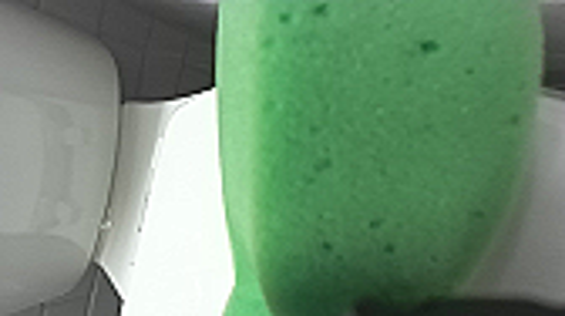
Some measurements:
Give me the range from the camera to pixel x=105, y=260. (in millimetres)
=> From the lens, pixel x=105, y=260 is about 373 mm away.
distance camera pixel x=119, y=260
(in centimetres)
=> The camera is separated from pixel x=119, y=260 by 35.5 cm.
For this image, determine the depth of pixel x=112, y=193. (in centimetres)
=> The depth of pixel x=112, y=193 is 36.2 cm.
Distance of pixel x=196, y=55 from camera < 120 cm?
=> Yes.
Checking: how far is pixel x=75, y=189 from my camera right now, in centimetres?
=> The depth of pixel x=75, y=189 is 32.4 cm.
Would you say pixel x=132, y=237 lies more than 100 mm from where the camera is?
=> Yes.
